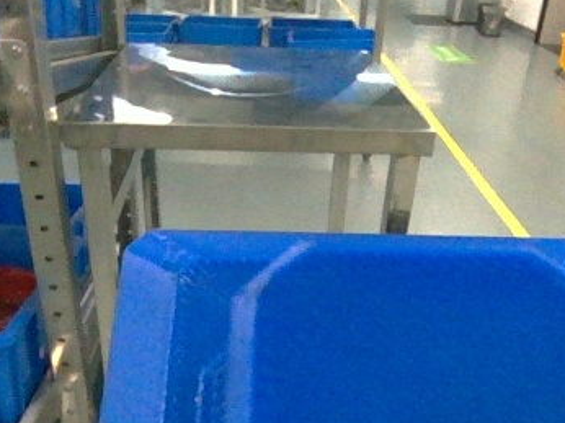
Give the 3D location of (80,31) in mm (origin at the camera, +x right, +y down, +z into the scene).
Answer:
(-437, -385, 1468)

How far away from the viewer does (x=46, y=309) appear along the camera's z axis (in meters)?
1.014

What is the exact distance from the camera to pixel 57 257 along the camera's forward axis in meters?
0.979

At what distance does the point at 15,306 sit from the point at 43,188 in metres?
0.408

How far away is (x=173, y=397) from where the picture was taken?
0.066 m

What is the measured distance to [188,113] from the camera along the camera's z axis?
1040 mm

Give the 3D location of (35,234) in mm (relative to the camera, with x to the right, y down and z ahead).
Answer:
(-363, 34, 958)

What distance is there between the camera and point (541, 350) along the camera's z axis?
0.064 meters

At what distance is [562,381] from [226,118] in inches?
38.43

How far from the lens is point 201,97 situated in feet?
3.745

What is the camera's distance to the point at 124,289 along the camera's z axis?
0.071m

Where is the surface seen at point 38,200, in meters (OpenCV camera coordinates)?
(-0.349, -0.015, 0.939)

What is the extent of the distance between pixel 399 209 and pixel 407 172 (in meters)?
0.063

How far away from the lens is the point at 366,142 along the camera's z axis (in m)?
1.005

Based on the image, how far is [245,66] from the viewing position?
1.392 m
